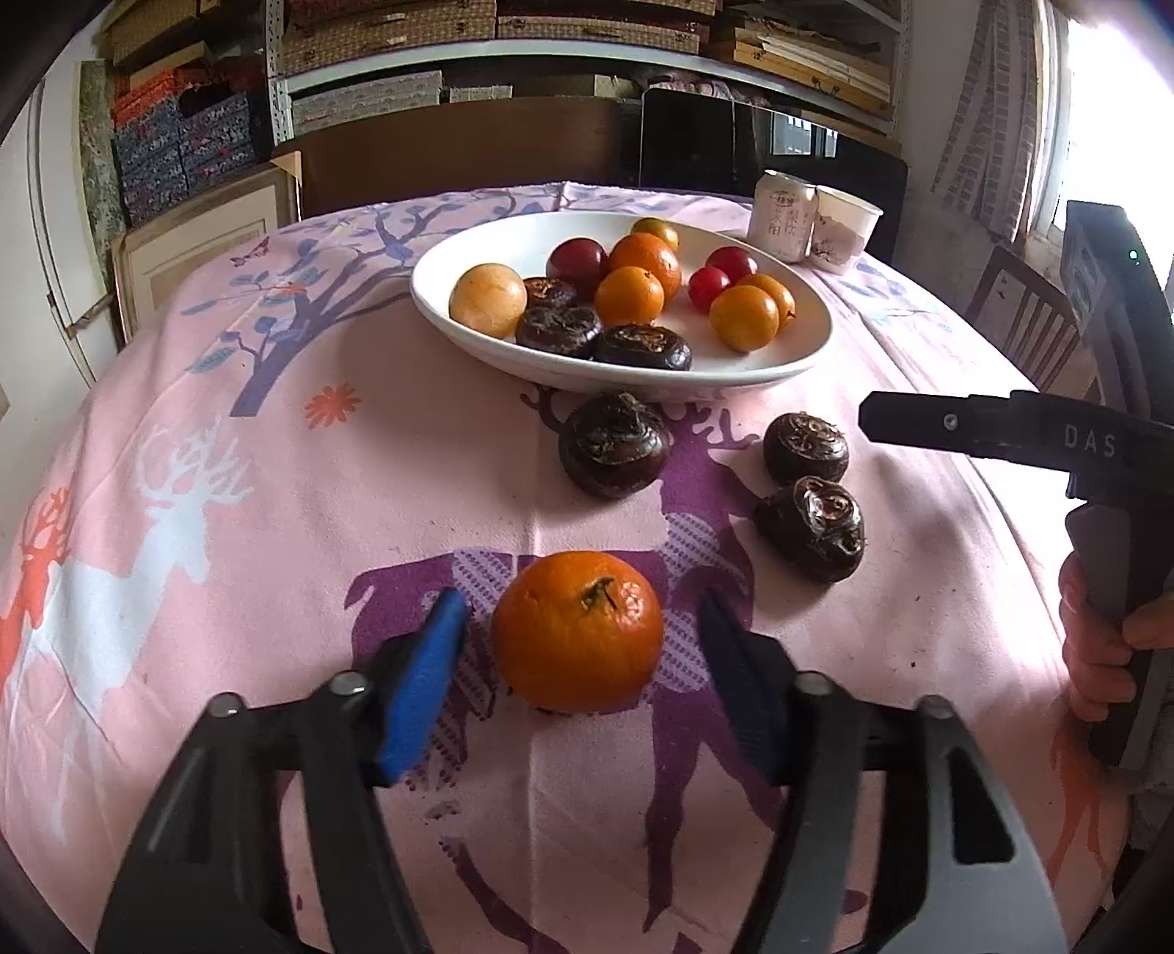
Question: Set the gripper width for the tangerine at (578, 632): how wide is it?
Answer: 4.4 cm or so.

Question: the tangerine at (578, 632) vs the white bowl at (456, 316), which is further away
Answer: The white bowl is farther.

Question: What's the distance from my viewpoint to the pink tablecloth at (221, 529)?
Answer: Somewhere near 14.8 cm.

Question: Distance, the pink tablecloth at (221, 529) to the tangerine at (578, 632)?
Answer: I get 16.2 cm.

